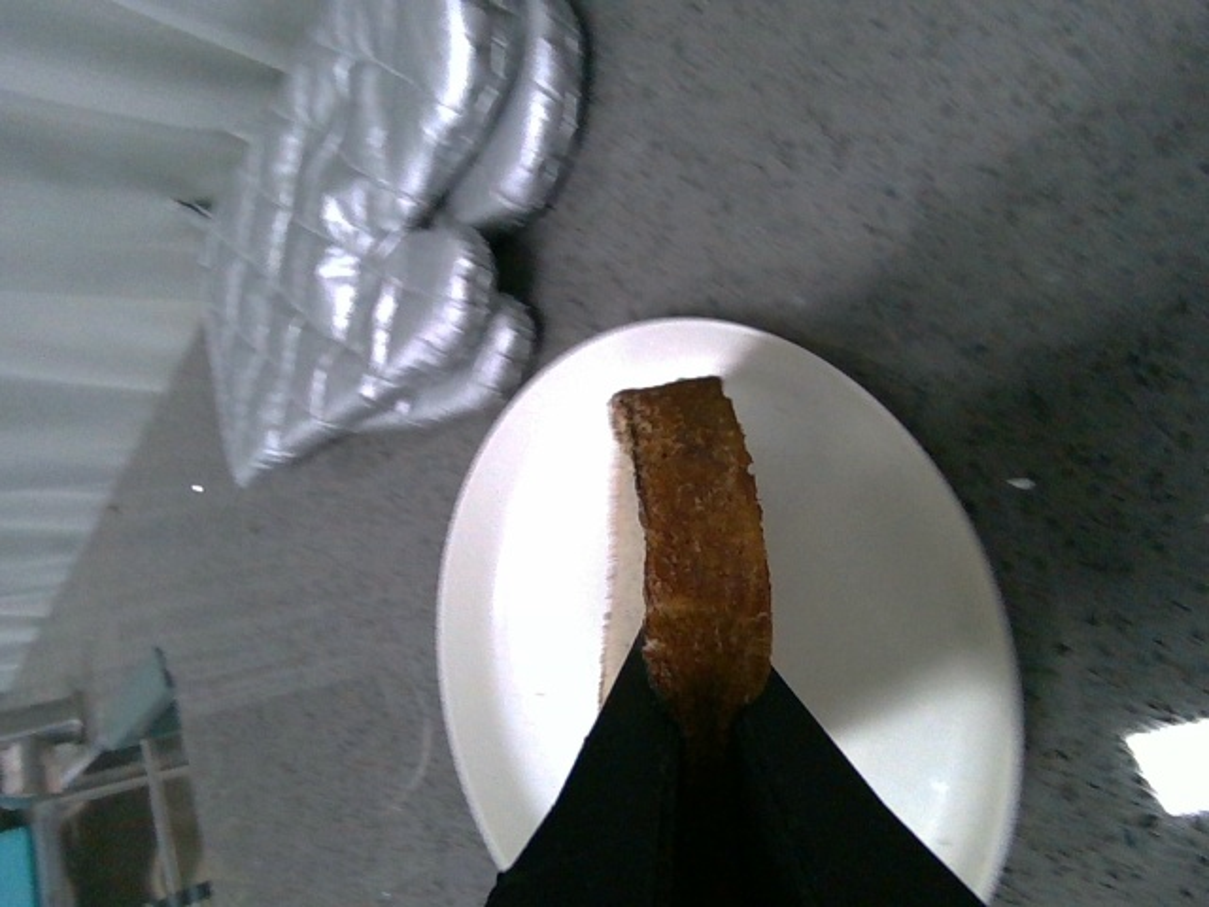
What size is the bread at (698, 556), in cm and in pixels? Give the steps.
Actual span ~ 4.1 cm
Edge pixels: (674, 383), (724, 742)
Apparent span = sqrt((724 - 674)**2 + (742 - 383)**2) = 362 px
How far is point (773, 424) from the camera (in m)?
0.192
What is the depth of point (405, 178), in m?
0.254
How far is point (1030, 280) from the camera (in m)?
0.155
